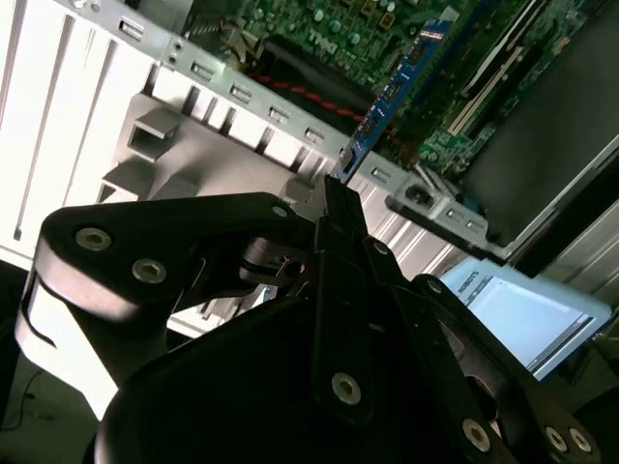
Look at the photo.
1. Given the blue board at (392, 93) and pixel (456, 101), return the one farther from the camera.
Pixel (456, 101)
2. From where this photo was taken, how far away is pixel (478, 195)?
Approx. 33.6 centimetres
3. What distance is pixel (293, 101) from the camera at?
Approx. 20.7 centimetres
